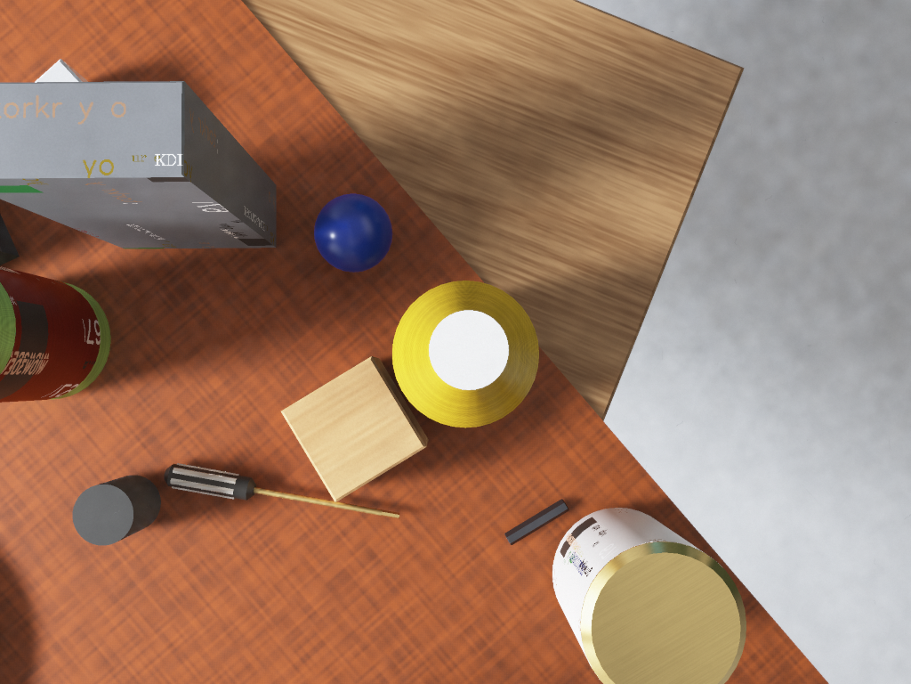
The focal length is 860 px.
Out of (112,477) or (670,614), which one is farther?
(112,477)

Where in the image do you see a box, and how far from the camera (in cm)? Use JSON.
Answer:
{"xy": [133, 166], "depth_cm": 32.0}

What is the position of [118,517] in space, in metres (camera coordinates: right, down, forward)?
(-0.174, 0.091, 0.445)

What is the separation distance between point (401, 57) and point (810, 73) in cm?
112.4

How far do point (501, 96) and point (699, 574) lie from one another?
0.938 feet

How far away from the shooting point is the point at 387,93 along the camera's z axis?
1.645ft

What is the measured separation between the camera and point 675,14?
4.618 ft

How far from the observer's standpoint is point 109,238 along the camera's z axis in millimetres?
455

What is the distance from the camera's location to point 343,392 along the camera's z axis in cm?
43.8

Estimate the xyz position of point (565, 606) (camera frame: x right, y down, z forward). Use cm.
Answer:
(5.5, 13.3, 43.4)

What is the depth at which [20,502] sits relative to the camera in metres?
0.487

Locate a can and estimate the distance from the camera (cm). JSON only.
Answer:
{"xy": [648, 602], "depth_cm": 37.9}

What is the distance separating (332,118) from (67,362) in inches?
7.76

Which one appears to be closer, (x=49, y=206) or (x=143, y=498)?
(x=49, y=206)

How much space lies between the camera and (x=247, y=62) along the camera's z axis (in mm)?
499

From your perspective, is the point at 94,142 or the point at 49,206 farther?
the point at 49,206

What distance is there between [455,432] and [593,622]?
14.7cm

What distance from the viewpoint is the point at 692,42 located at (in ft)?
4.613

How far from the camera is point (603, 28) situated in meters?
0.504
